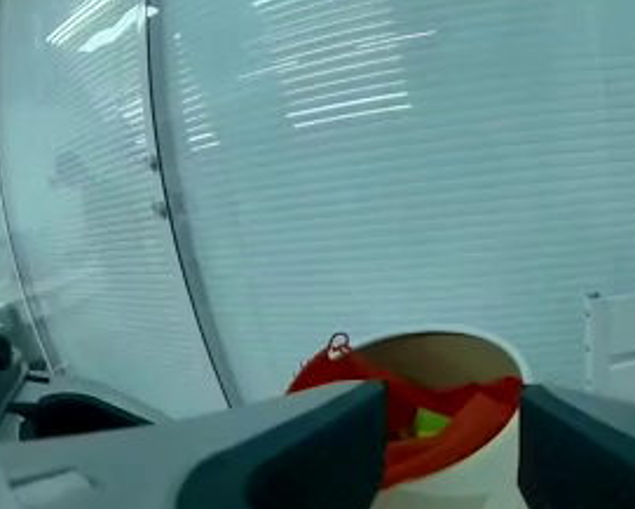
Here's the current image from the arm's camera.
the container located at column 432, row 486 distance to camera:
16.4 centimetres
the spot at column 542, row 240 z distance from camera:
51.9 centimetres
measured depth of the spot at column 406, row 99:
56.6 centimetres
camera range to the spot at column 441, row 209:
59.2 centimetres
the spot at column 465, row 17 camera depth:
47.6 centimetres
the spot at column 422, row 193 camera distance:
60.0 centimetres
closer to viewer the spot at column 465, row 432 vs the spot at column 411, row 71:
The spot at column 465, row 432
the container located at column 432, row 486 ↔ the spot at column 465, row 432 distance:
3.5 centimetres
